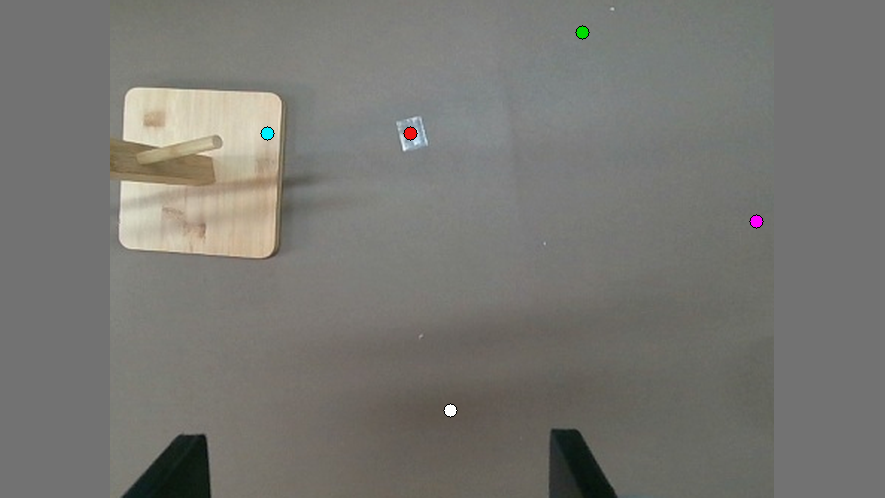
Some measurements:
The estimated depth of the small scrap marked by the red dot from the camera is 54.2 cm.
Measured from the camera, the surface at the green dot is 52.7 cm away.
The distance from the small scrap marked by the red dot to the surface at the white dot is 26.6 cm.
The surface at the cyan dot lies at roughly 54.1 cm from the camera.
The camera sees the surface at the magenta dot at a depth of 53.0 cm.
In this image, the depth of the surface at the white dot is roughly 55.8 cm.
